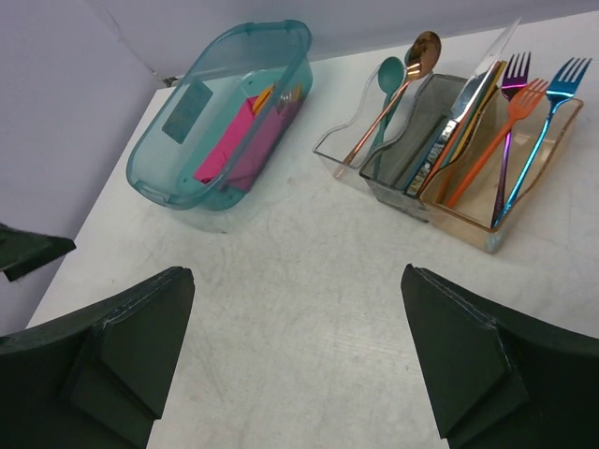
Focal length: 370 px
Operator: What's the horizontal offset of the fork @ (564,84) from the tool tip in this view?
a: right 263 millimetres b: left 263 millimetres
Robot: a: right 263 millimetres
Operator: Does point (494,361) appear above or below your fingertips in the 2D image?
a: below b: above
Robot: a: below
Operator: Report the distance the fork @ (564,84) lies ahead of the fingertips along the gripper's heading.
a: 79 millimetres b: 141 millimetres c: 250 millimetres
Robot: c: 250 millimetres
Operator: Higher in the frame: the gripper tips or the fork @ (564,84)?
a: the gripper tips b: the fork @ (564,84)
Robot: b: the fork @ (564,84)
